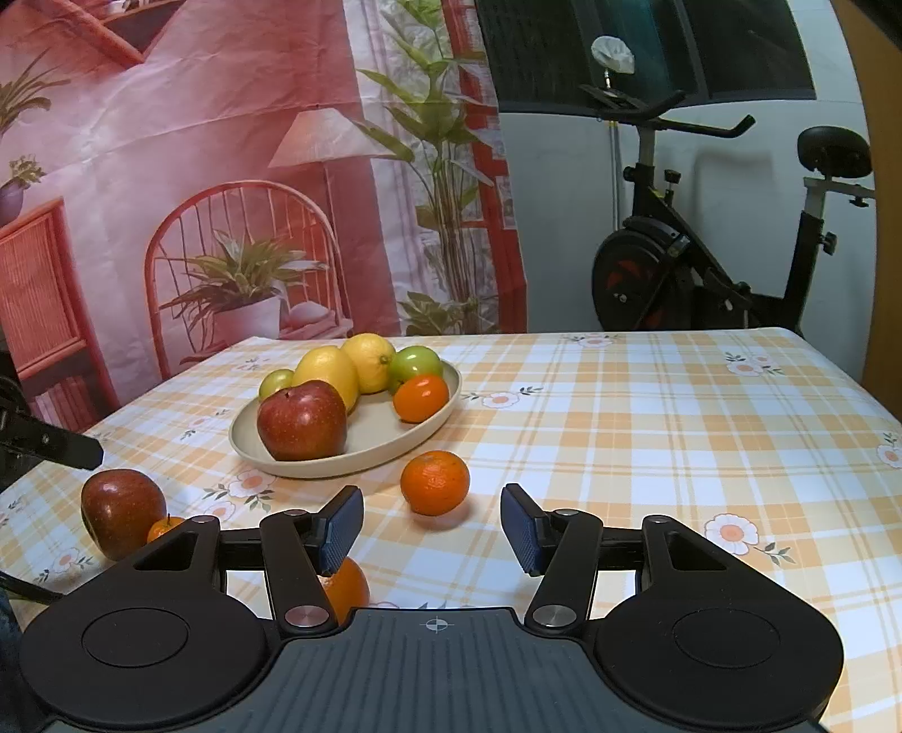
Prompt: Please work out how wide the orange at (437, 477) is.
1. 18 mm
2. 37 mm
3. 4 mm
4. 9 mm
Response: 2. 37 mm

Prompt: Which sits in front relative to the camera, the orange at (437, 477) or the beige fruit plate at (367, 431)?
1. the beige fruit plate
2. the orange
Response: 2. the orange

Prompt: What's the z-distance of the dark red apple at (302, 423) from the camera?
1. 161 mm
2. 252 mm
Response: 2. 252 mm

